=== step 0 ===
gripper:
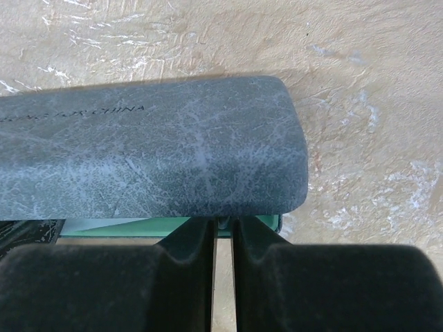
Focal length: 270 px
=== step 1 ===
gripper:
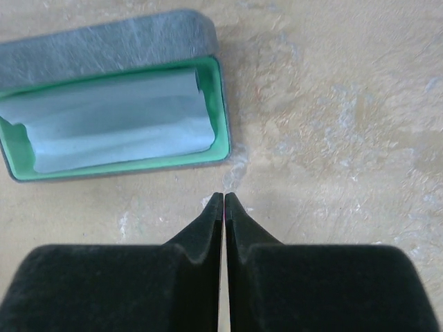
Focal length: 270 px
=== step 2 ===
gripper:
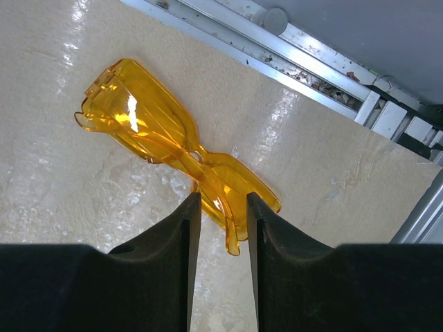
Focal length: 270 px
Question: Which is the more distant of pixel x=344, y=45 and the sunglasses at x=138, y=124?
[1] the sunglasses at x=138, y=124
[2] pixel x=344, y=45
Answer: 2

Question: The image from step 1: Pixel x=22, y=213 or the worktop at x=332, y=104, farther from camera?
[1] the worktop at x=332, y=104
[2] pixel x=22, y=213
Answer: 2

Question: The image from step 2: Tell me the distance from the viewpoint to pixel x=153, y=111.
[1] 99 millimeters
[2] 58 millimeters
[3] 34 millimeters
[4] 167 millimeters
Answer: 4

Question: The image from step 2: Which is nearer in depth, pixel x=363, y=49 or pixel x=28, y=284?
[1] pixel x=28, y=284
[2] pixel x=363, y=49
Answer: 1

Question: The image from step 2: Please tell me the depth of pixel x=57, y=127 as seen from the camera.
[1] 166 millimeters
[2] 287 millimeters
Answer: 1

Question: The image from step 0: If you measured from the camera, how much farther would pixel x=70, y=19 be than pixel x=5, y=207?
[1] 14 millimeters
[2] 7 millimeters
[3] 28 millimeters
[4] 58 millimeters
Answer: 4

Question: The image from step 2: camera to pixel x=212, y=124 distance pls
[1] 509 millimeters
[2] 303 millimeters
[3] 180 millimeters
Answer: 3

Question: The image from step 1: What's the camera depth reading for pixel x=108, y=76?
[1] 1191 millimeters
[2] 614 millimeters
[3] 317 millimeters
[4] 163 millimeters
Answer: 4

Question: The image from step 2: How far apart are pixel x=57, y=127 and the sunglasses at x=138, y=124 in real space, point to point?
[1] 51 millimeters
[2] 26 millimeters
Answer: 1

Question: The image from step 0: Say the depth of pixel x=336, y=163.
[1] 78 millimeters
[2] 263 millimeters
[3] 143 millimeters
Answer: 3

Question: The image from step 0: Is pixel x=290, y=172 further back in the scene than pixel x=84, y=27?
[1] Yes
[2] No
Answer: 2

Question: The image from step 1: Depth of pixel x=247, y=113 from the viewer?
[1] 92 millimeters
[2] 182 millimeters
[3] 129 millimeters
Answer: 2

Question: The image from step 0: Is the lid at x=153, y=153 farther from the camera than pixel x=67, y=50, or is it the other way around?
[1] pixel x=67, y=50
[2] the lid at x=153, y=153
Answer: 1

